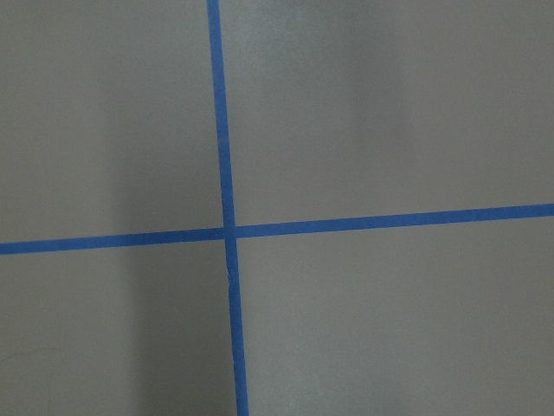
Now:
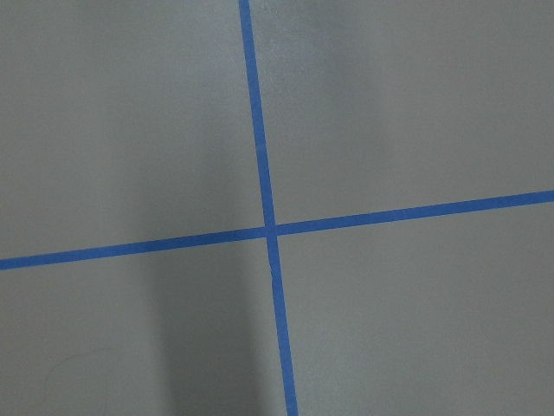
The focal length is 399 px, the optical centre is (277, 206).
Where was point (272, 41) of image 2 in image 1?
[240, 20]
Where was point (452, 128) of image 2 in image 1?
[433, 130]
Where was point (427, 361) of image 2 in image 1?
[388, 378]
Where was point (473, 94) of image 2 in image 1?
[460, 92]
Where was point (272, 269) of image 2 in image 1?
[229, 273]
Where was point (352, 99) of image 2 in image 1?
[326, 91]
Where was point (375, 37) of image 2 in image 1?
[356, 22]
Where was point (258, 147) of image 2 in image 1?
[220, 140]
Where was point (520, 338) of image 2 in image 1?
[488, 358]
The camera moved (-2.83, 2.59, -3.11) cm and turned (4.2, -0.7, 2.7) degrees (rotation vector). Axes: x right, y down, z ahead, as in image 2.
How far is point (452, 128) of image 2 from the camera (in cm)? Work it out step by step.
Match in image 1: (433, 130)
Lens distortion: small
Corrected for the turn = (433, 130) rotated by (-4.2, 0.7, -2.7) degrees = (434, 152)
Shift in y = 152 − 128 = 24 px
Pixels from centre = 152 − 206 = -54 px
Depth = (focal length × move down − pixels from centre × move ahead) ÷ shift = (399 × 2.59 − (-54) × (-3.11)) ÷ 24 = (1033.41 − 167.94) ÷ 24 = 865.47 ÷ 24 = 36.1 cm
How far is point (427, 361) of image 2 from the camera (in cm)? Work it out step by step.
Match in image 1: (388, 378)
Lens distortion: small
Corrected for the turn = (388, 378) rotated by (-4.2, 0.7, -2.7) degrees = (406, 409)
Shift in y = 409 − 361 = 48 px
Pixels from centre = 409 − 206 = 203 px
Depth = (focal length × move down − pixels from centre × move ahead) ÷ shift = (399 × 2.59 − 203 × (-3.11)) ÷ 48 = (1033.41 − (-631.33)) ÷ 48 = 1664.74 ÷ 48 = 34.7 cm
